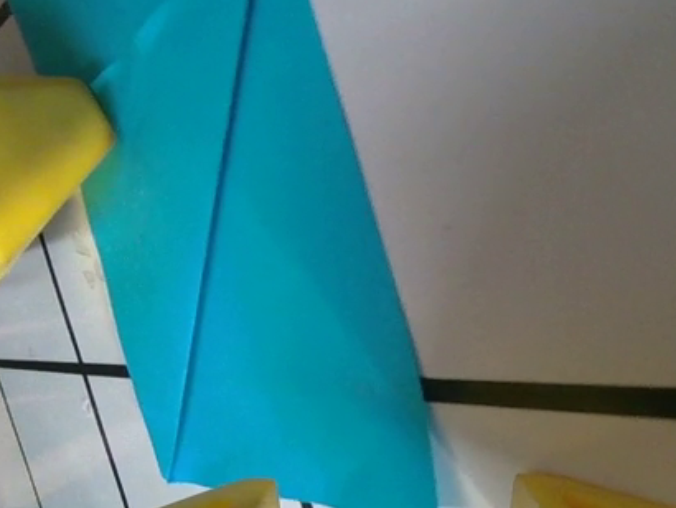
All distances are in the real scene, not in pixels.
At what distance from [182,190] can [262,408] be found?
0.05 metres

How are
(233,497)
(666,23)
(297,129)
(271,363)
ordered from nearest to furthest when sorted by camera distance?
1. (666,23)
2. (233,497)
3. (297,129)
4. (271,363)

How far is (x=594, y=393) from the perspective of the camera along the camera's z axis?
0.257 ft

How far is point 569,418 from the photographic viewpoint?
8.2cm

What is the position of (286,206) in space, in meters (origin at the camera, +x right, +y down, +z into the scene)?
(-0.009, -0.008, 0.112)

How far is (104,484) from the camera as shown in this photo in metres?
0.22

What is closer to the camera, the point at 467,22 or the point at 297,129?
the point at 467,22

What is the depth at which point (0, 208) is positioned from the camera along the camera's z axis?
0.425 ft

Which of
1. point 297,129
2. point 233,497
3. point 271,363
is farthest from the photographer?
point 271,363

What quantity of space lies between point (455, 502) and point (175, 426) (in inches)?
3.20

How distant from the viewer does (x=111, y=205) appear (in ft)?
0.52

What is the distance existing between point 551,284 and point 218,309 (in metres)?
0.08

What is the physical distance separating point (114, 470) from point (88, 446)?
18mm

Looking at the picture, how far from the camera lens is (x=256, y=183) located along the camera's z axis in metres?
0.12

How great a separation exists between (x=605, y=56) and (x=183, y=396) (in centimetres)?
12.0

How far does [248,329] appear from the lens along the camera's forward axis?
5.12 inches

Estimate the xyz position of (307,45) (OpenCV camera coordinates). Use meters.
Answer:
(-0.005, -0.032, 0.100)

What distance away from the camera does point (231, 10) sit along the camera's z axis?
110 mm

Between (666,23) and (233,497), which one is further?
(233,497)

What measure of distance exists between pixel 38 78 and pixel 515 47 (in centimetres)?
11.0

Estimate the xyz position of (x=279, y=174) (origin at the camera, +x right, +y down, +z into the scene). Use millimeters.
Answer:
(-10, -13, 111)

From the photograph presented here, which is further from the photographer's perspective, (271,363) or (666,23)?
(271,363)

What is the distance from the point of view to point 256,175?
4.58 inches
